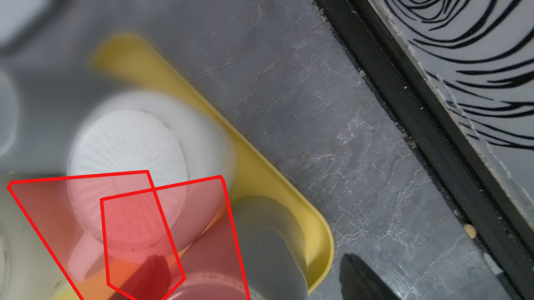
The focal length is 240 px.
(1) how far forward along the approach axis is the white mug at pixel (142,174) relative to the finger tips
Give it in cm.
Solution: 4
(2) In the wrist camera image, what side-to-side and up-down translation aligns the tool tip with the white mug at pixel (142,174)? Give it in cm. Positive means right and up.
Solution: (-6, 1)
